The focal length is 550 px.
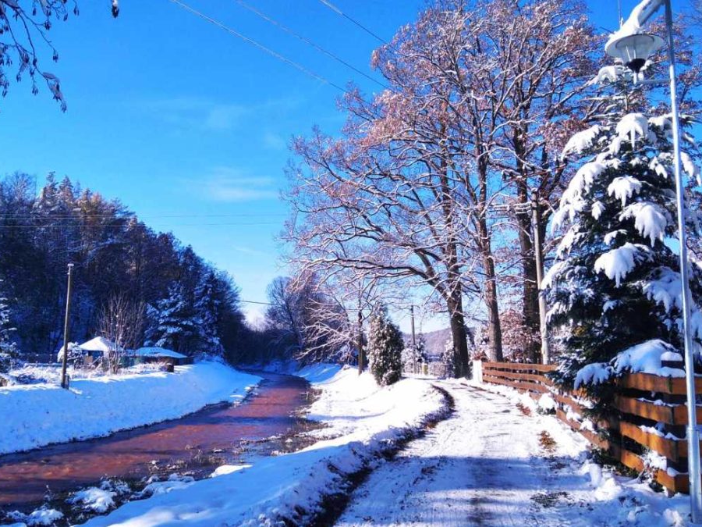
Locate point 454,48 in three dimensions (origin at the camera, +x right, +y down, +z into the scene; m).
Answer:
(3.39, -7.06, 18.22)

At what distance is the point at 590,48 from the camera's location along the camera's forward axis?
17.8 metres

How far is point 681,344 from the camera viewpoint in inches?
261

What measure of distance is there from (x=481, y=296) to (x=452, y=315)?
82.8 inches

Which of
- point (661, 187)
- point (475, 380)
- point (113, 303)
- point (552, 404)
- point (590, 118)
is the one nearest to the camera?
point (661, 187)

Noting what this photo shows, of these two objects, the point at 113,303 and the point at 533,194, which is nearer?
the point at 533,194

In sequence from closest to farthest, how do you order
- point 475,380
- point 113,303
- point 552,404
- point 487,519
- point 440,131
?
point 487,519 < point 552,404 < point 440,131 < point 475,380 < point 113,303

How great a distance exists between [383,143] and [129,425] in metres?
13.4

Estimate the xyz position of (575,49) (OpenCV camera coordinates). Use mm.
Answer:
(7019, -6703, 17534)

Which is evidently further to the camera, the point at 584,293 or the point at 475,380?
the point at 475,380

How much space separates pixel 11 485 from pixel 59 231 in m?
52.2

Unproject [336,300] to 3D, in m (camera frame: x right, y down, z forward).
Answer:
(-0.67, 1.67, 24.87)

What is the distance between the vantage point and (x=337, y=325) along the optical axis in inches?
1115

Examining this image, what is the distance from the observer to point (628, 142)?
7233 mm

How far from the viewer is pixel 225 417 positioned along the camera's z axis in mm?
20991

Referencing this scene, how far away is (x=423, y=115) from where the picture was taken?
65.8 ft

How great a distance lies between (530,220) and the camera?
1957 cm

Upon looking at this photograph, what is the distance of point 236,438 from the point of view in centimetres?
1510

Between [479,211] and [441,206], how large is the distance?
1.88 meters

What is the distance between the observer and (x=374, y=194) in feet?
70.5

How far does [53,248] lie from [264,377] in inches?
994

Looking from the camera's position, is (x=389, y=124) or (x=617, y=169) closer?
(x=617, y=169)

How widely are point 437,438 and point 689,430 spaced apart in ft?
18.1
